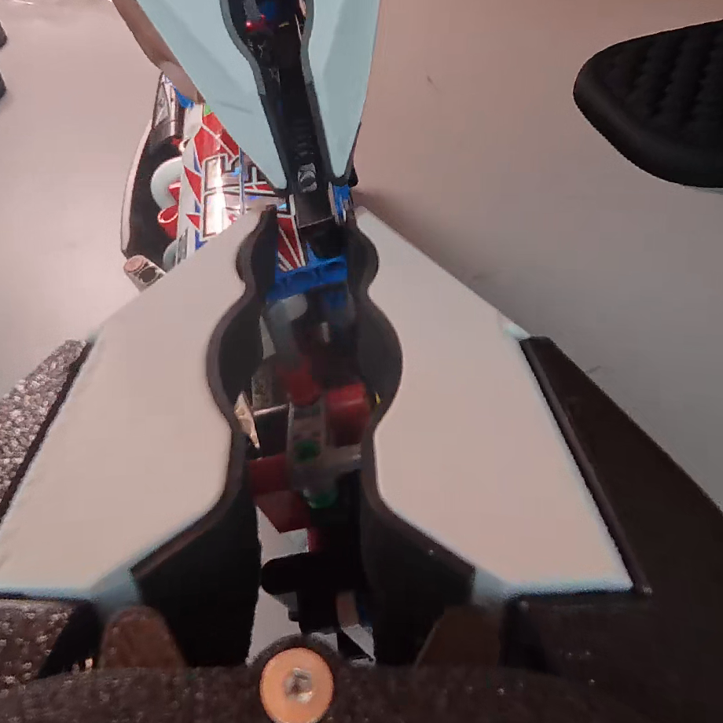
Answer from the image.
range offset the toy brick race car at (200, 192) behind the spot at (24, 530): 0.10 meters
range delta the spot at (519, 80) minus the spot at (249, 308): 0.28 meters
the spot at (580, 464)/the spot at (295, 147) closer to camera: the spot at (580, 464)
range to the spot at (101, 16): 0.45 meters
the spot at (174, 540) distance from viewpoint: 0.07 meters
